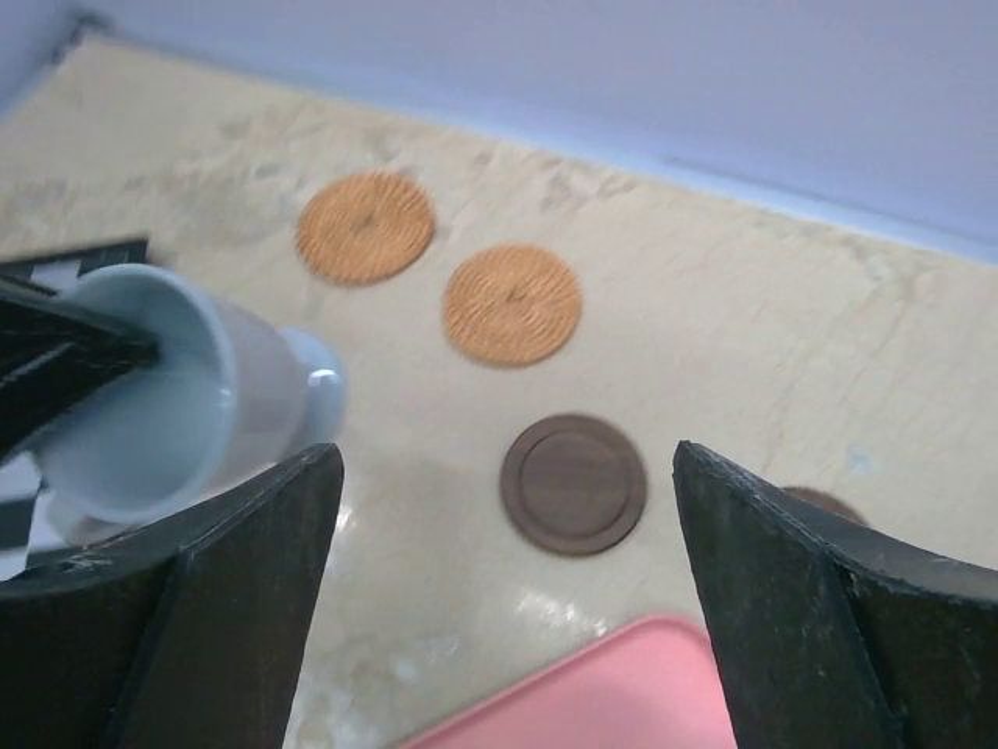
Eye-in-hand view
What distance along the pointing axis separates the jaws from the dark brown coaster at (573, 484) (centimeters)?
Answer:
roughly 11.2 cm
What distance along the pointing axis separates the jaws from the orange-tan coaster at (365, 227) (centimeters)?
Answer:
roughly 31.3 cm
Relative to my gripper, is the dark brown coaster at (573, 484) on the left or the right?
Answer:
right
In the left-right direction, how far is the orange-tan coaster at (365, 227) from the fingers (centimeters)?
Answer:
11.2 cm to the left
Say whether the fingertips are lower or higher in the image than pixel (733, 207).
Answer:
lower
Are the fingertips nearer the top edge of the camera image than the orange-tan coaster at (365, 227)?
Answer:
no
